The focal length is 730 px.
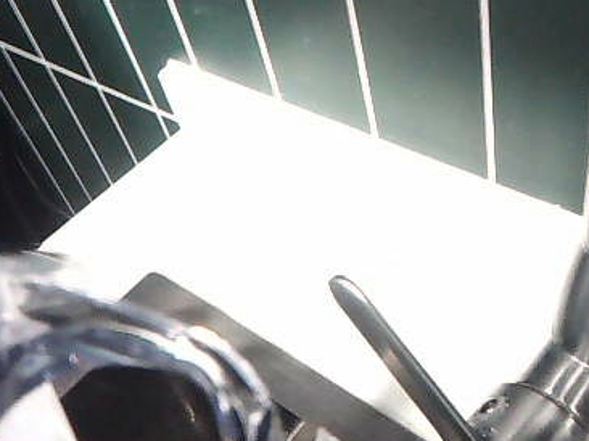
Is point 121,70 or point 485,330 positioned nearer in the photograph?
point 485,330

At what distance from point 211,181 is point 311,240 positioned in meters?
0.097

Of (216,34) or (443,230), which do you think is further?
(216,34)

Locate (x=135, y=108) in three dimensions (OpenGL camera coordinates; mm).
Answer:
(-131, 93, -618)

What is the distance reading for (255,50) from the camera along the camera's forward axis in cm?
44.4

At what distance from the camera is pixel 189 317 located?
17.12 inches

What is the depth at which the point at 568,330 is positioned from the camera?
261mm

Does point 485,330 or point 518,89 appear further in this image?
point 485,330

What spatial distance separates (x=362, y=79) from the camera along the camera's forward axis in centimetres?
39.2

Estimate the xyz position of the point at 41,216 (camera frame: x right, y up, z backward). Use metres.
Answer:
(-0.351, 0.007, -1.058)

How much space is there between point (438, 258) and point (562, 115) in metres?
0.131

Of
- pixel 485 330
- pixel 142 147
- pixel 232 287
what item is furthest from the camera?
pixel 142 147

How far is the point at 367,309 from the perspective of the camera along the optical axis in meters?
0.245

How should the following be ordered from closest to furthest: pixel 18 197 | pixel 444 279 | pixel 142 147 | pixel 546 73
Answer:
1. pixel 546 73
2. pixel 444 279
3. pixel 142 147
4. pixel 18 197

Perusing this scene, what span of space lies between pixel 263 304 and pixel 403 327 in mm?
85

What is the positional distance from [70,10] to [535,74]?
1.311 feet

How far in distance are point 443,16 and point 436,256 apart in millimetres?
150

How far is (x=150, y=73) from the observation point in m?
0.558

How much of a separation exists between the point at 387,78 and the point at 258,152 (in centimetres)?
14.9

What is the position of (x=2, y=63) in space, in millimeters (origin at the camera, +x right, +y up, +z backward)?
(-291, 158, -756)

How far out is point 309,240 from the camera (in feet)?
1.505

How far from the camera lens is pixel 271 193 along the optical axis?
0.493 m

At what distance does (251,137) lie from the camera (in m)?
0.501
